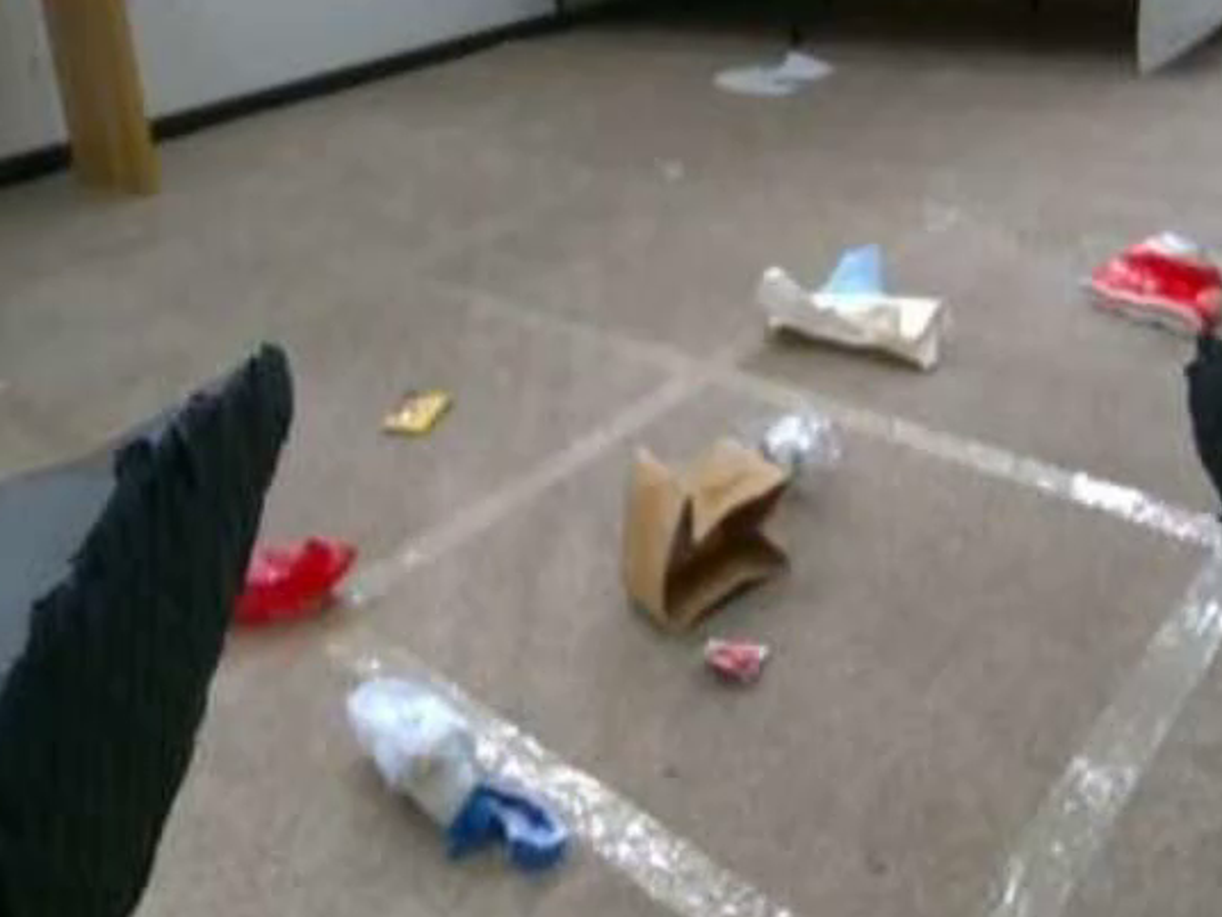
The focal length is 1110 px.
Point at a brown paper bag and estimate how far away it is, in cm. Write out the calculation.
Position in the image: (696, 546)
Edges: (623, 534), (767, 534)
Apparent span = 767 - 623 = 144 px
Real span ~ 12.9 cm
Depth = focal length * real span / apparent span = 1110 * 12.9 / 144 = 99.4 cm
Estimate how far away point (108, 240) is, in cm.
207.9
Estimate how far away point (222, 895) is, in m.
0.723
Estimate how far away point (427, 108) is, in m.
2.808
